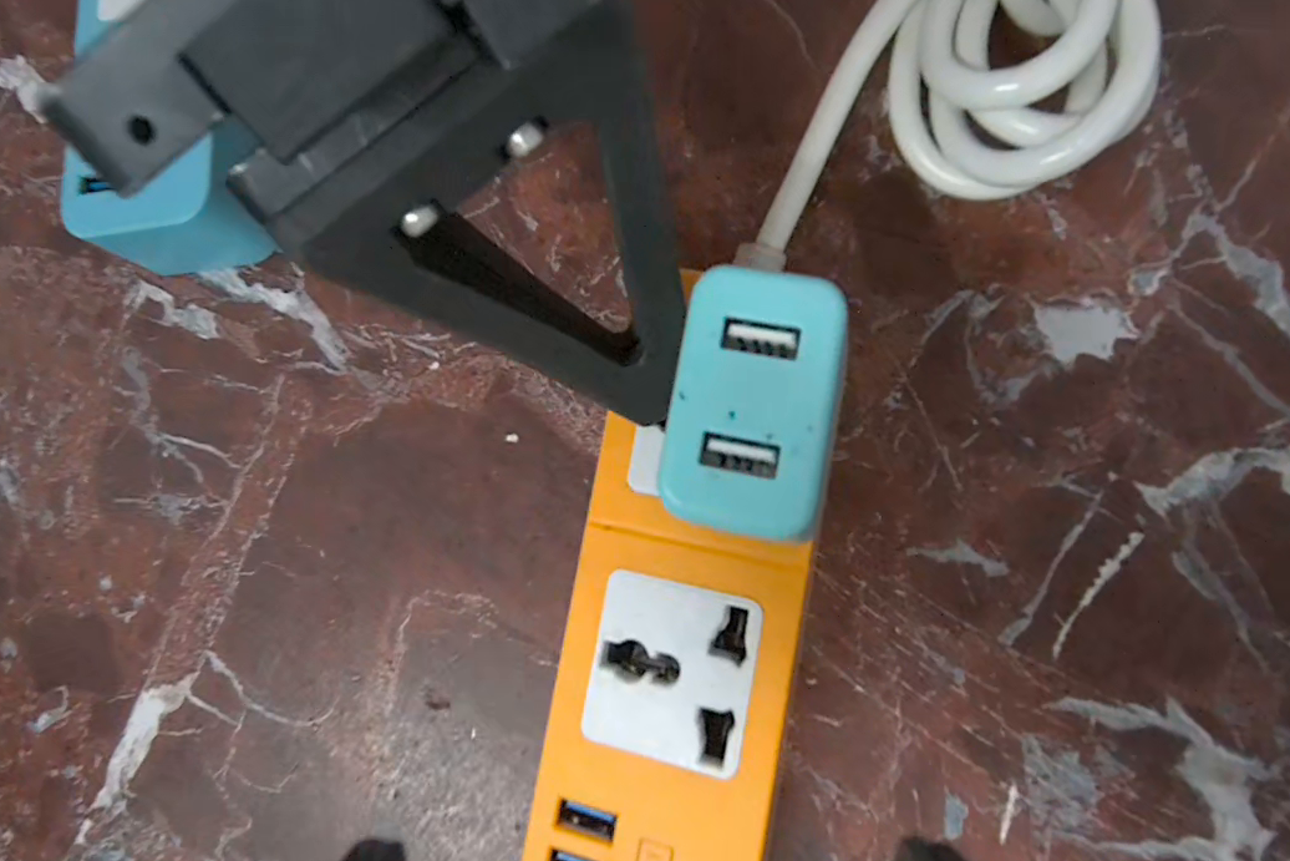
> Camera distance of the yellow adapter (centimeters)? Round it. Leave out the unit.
17
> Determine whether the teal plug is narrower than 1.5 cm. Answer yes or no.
no
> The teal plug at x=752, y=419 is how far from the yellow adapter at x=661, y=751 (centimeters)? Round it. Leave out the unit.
8
